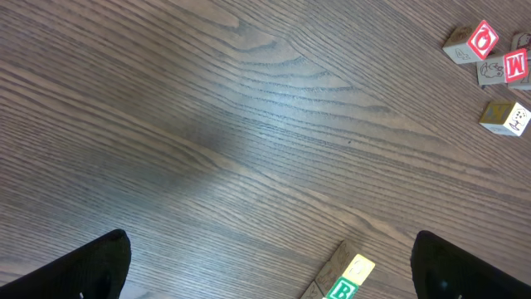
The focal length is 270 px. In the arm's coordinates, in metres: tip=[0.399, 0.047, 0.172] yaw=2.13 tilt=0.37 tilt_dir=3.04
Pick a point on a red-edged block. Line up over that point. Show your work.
Red-edged block: pixel (515, 58)
Going straight down, the gripper lands at: (223, 154)
Offset right in the image ≈ 0.308 m
Offset up in the image ≈ 0.101 m
Image right, in the arm's axes = (cos(yaw), sin(yaw)) = (cos(2.13), sin(2.13)) = (-0.531, 0.848)
Image up, in the arm's axes = (-sin(yaw), cos(yaw)) = (-0.848, -0.531)
Move = offset right · image right + offset up · image up = 0.308 · (-0.531, 0.848) + 0.101 · (-0.848, -0.531) = (-0.249, 0.208) m
New position = tip + move = (0.399, 0.047) + (-0.249, 0.208) = (0.150, 0.255) m
Length of the move = √((-0.249)² + 0.208²) = 0.324 m
Lined up before moving (within 0.02 m)? 0.324 ≥ 0.02, so no
